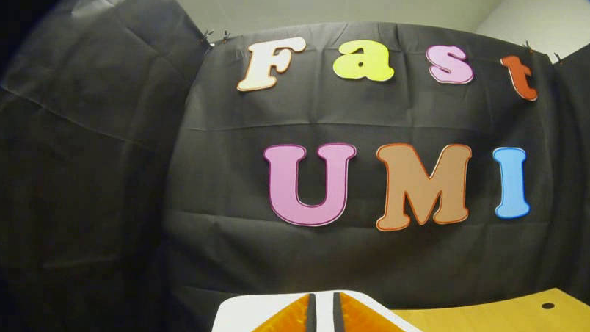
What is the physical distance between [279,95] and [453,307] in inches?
42.18

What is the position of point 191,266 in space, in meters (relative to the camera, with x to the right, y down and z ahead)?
(-0.414, 0.428, 0.760)

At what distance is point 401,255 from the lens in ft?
1.998

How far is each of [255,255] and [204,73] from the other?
0.887m

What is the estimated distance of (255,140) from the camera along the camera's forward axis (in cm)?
78.0

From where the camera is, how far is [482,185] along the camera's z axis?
577 mm

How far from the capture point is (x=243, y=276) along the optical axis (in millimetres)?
714

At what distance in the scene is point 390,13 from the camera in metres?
0.865

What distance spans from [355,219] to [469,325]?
52.0 cm

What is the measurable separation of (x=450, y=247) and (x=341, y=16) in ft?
4.018

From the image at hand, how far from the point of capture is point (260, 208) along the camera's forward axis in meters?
0.735

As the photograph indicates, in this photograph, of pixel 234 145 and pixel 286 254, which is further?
pixel 234 145

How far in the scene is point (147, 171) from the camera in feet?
2.300

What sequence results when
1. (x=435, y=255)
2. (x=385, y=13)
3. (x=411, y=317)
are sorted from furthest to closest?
(x=385, y=13) → (x=435, y=255) → (x=411, y=317)

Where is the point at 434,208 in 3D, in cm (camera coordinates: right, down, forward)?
(42.7, 14.4, 61.0)

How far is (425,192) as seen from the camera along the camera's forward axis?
0.618 metres

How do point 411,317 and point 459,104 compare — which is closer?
point 411,317
